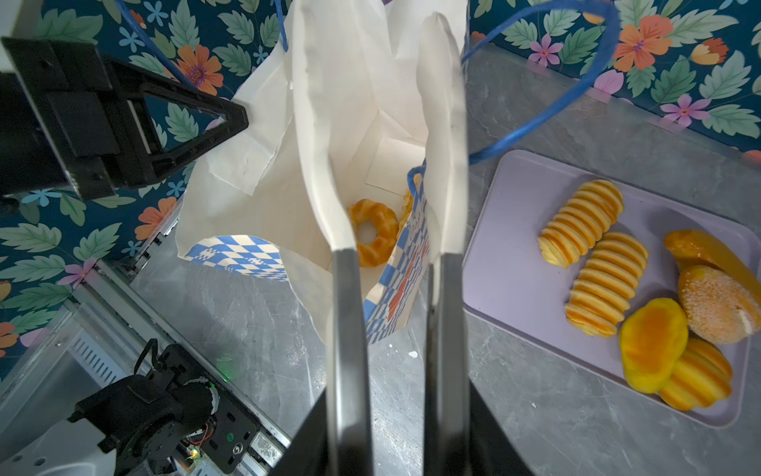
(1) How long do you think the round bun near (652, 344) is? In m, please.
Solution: About 0.123 metres
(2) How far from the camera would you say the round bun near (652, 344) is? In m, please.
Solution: About 0.336 metres
